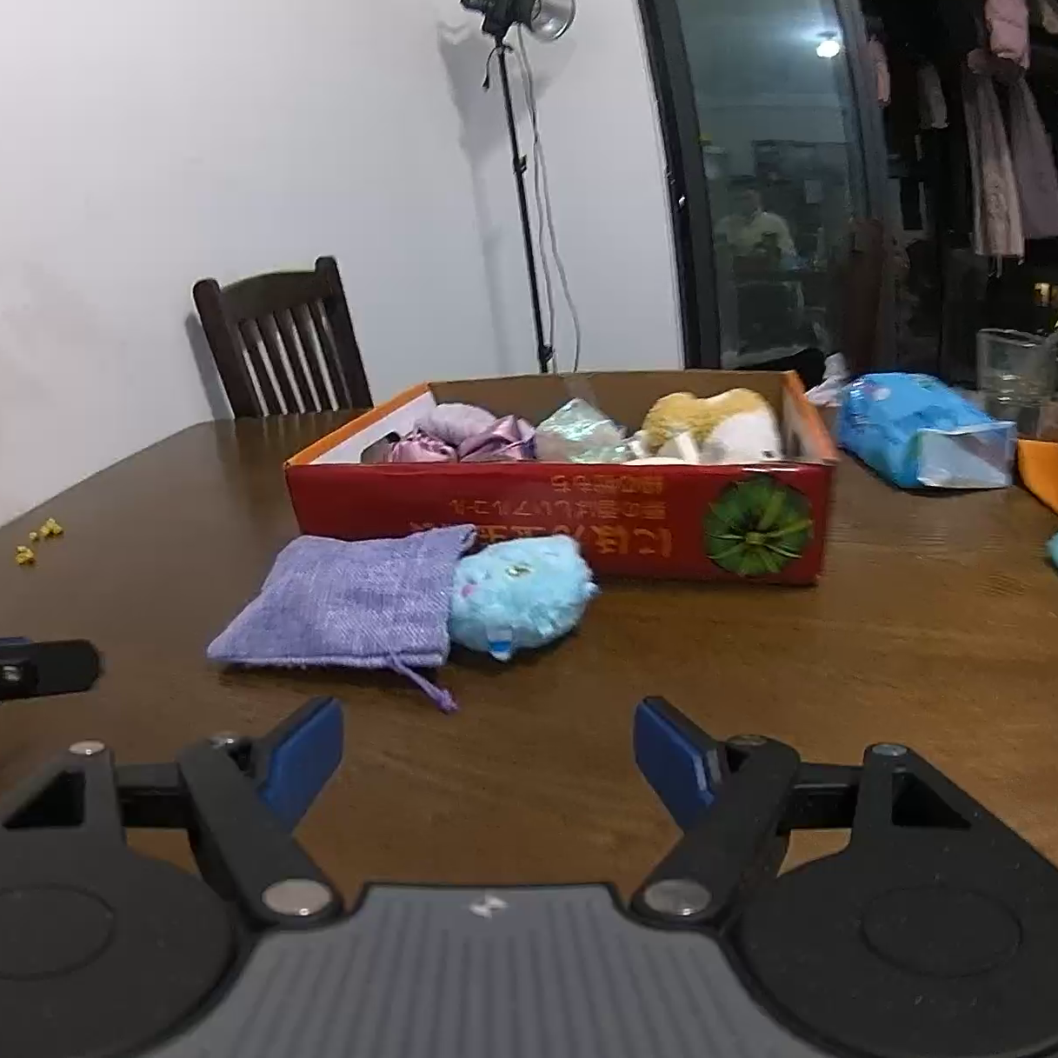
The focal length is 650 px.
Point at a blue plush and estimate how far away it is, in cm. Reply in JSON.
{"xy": [529, 594], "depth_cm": 28.8}
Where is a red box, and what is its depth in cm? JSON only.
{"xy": [576, 524], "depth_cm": 34.0}
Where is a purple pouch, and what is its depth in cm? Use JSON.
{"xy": [350, 602], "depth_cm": 30.7}
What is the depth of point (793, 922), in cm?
4.8
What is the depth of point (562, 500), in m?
0.335
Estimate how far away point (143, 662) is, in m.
0.338
